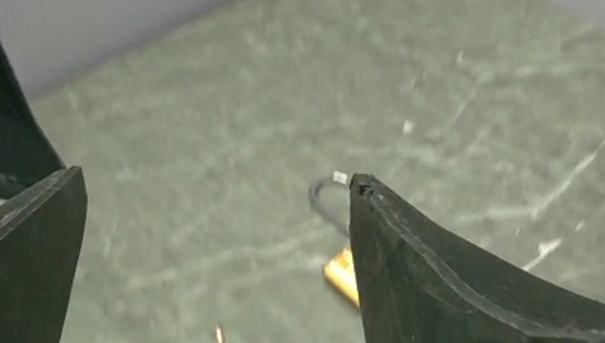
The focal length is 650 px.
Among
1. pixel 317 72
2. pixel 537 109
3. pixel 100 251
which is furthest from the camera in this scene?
pixel 317 72

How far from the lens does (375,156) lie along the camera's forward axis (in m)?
0.646

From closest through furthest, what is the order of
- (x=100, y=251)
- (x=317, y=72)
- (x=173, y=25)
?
(x=100, y=251)
(x=317, y=72)
(x=173, y=25)

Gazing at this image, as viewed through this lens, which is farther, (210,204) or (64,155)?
(64,155)

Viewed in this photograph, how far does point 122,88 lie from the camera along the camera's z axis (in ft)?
2.453

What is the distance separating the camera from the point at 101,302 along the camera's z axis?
55.6 cm

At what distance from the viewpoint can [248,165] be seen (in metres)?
0.652

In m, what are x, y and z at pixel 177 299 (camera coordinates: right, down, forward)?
(-0.108, 0.108, 0.554)

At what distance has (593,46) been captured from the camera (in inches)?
28.83

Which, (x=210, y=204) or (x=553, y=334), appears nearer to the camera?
(x=553, y=334)

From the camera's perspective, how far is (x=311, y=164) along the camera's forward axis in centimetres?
64.6

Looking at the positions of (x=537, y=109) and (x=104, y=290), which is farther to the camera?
(x=537, y=109)

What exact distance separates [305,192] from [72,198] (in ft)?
1.605

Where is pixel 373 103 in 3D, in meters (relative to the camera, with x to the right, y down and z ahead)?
(0.075, -0.074, 0.700)

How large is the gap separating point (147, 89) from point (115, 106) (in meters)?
0.043

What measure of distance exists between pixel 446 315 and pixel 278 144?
1.931 feet

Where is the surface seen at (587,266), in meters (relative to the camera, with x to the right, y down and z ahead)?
(0.227, 0.074, 0.552)

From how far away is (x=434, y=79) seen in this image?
71.7 cm

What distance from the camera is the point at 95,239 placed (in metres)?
0.600

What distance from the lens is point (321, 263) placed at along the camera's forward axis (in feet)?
1.866

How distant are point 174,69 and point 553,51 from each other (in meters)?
0.433

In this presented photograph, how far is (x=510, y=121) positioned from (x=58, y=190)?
60.0 centimetres

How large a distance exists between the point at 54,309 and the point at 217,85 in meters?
0.627
